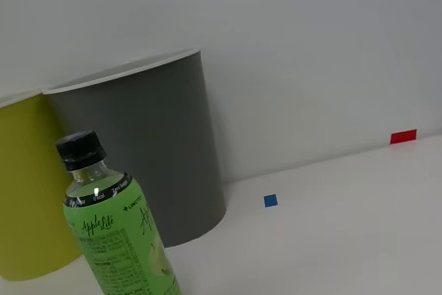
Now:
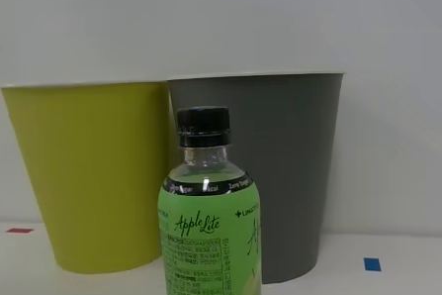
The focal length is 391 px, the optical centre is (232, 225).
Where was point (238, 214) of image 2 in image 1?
[126, 208]
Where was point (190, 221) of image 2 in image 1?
[91, 224]
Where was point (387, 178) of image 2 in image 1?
[268, 123]
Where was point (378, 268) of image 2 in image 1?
[275, 203]
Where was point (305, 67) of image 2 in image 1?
[170, 44]
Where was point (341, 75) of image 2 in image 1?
[198, 53]
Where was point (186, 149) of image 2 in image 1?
[72, 172]
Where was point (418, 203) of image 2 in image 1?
[300, 137]
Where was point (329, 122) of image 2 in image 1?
[198, 96]
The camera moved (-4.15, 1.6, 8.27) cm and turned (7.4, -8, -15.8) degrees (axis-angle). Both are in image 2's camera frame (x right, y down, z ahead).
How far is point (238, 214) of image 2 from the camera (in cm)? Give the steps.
Same point in image 1: (126, 208)
Lens distortion: small
Without the rotation = (126, 208) rotated by (-7.4, 8, 15.8) degrees = (184, 238)
Parallax in x = 184 - 238 = -54 px
Pixels from centre = 184 - 232 = -48 px
Depth = (focal length * move right - pixels from centre * move ahead) / parallax = (391 * (-4.15) - (-48) * 8.27) / (-54) = (-1622.65 - (-396.96)) / (-54) = -1225.69 / (-54) = 22.7 cm
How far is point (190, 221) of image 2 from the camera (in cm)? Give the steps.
Same point in image 1: (91, 224)
Lens distortion: small
Without the rotation = (91, 224) rotated by (-7.4, 8, 15.8) degrees = (148, 243)
Parallax in x = 148 - 190 = -42 px
Pixels from centre = 148 - 232 = -84 px
Depth = (focal length * move right - pixels from centre * move ahead) / parallax = (391 * (-4.15) - (-84) * 8.27) / (-42) = (-1622.65 - (-694.68)) / (-42) = -927.97 / (-42) = 22.1 cm
